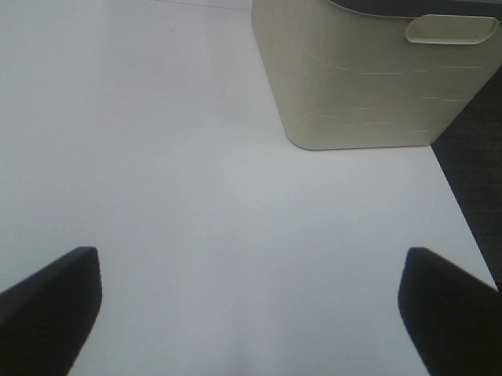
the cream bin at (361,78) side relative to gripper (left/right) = Right.
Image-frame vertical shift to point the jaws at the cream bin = Up.
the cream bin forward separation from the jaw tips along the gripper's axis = 31cm.
